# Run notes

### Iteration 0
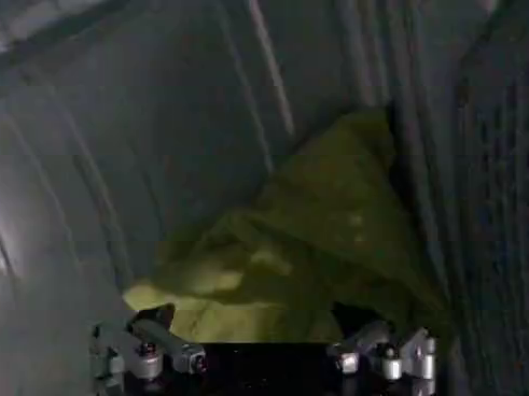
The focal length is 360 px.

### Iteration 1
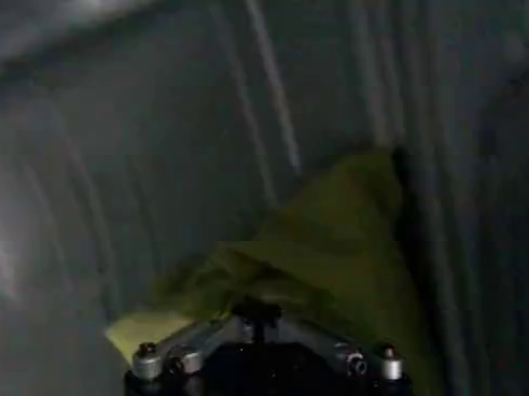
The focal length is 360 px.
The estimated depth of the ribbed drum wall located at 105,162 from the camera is 17.0 centimeters.
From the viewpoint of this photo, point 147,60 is 15.6 centimeters away.
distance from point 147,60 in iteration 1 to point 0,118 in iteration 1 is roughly 9.0 centimeters
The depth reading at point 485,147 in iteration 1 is 14.4 centimeters.
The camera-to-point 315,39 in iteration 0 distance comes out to 15.1 centimeters.
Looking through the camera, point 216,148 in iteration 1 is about 16.4 centimeters away.
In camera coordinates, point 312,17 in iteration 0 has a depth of 14.8 centimeters.
